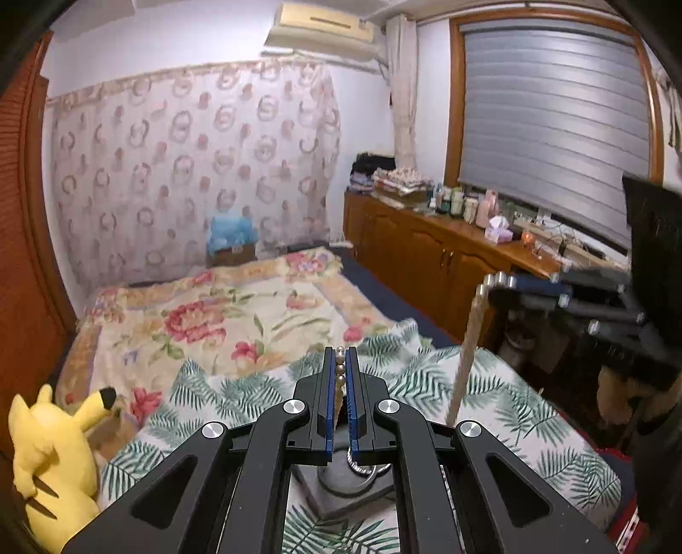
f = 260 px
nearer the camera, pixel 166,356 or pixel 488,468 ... pixel 488,468
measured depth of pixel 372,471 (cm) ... 25
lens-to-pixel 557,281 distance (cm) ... 13
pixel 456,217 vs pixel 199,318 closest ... pixel 199,318
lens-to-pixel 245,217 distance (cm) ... 187
